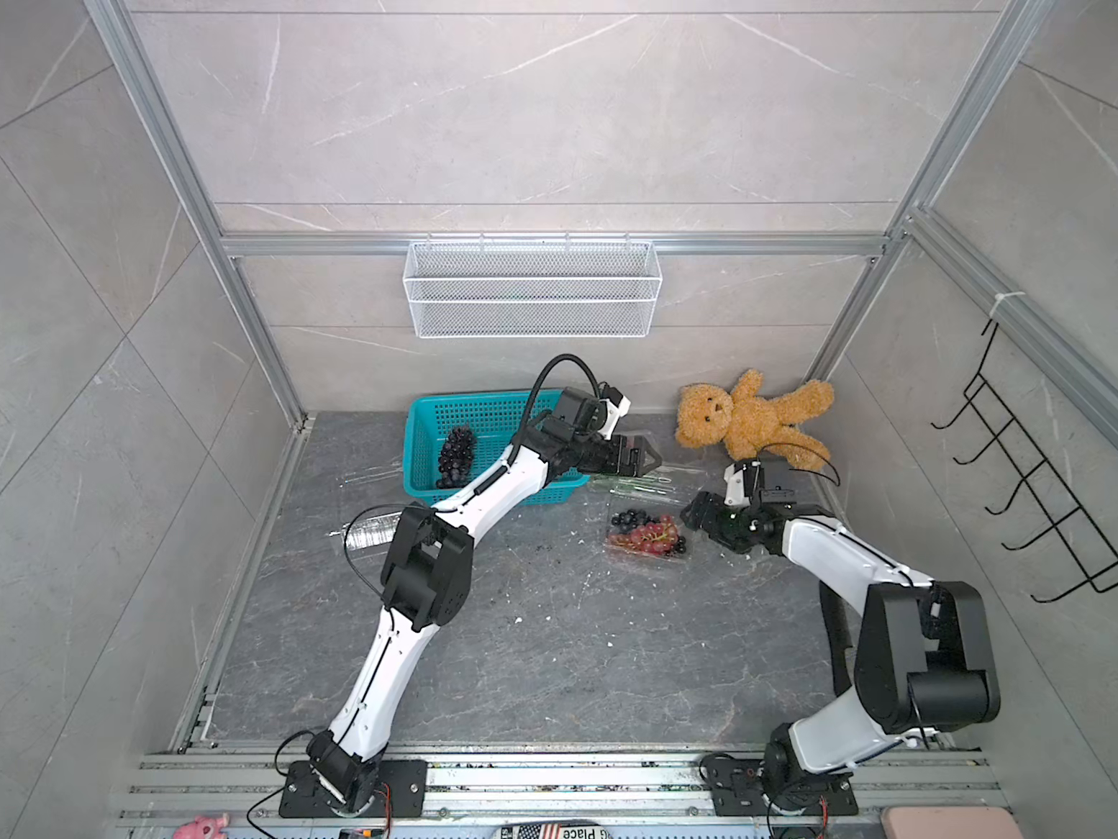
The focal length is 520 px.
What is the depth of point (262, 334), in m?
1.06
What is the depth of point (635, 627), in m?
0.91
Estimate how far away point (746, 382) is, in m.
1.15
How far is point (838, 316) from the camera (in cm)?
106.8
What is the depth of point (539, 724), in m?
0.81
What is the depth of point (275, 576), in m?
0.98
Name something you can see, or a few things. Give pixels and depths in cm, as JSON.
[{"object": "white wire mesh shelf", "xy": [452, 296], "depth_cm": 90.0}]
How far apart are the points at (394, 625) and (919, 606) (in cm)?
54.8
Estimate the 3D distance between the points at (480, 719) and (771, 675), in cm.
47.8
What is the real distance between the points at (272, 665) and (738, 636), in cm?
78.8
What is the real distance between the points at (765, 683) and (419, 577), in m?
0.61
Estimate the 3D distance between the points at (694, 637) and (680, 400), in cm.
51.8
